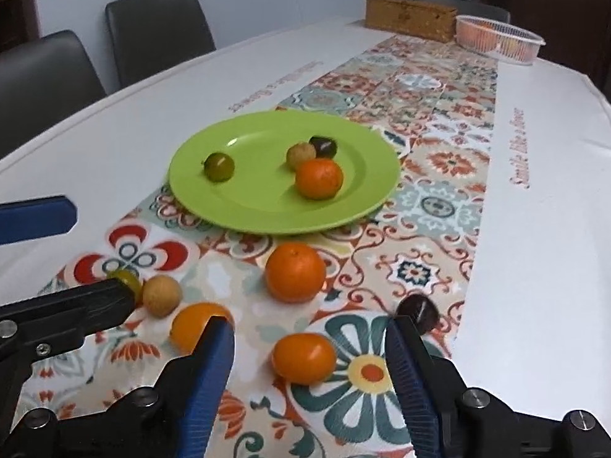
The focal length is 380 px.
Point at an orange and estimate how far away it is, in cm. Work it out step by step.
Location: (295, 269)
Edge pixels: (264, 272), (325, 272)
Span in the image = 325 - 264 = 61 px
Actual span: about 3.9 cm
Depth = focal length * actual span / span in the image = 380 * 3.9 / 61 = 24.3 cm
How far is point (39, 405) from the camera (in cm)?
17.5
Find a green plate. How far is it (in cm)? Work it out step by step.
Location: (257, 201)
Edge pixels: (168, 172), (399, 172)
Span in the image = 399 - 168 = 231 px
Actual span: about 21.4 cm
Depth = focal length * actual span / span in the image = 380 * 21.4 / 231 = 35.2 cm
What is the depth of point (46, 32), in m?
0.765
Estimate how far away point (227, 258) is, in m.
0.285
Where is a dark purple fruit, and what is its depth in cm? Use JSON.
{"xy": [419, 308], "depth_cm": 22.3}
